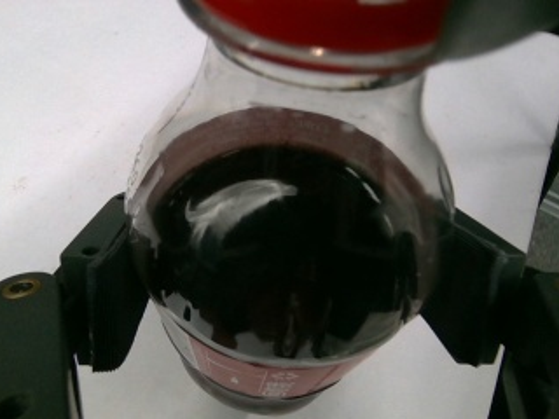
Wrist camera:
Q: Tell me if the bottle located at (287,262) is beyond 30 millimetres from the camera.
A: Yes.
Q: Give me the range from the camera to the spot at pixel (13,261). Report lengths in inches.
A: ~7.4 inches.
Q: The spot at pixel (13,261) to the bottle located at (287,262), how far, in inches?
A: ~7.4 inches.
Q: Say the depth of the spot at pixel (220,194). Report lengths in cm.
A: ~6.7 centimetres.
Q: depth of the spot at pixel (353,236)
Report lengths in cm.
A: ~6.8 centimetres.
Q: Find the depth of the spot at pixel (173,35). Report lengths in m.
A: ~0.311 metres.
